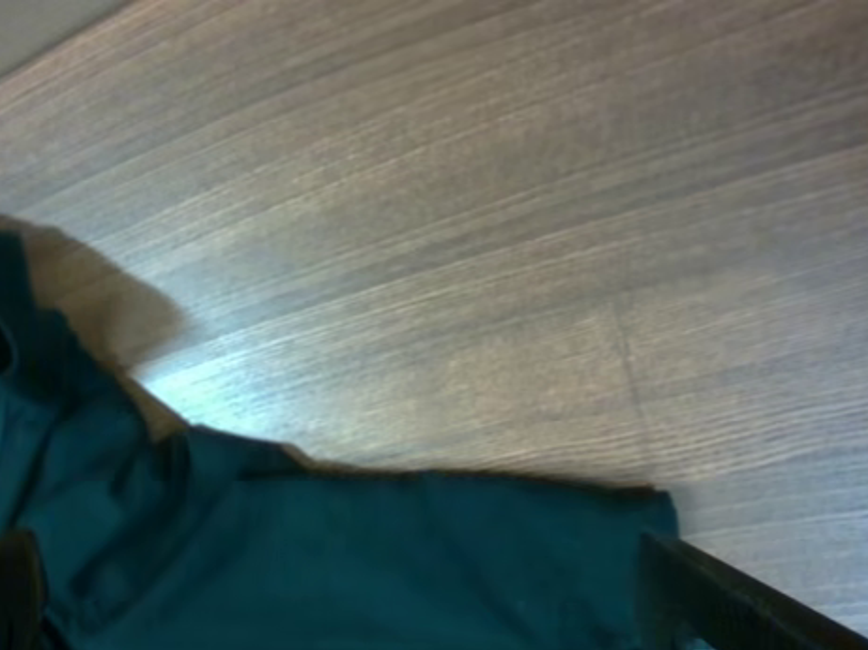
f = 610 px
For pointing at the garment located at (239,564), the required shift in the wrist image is down.
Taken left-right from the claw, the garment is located seven centimetres to the left.
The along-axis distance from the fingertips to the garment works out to twenty-one centimetres.
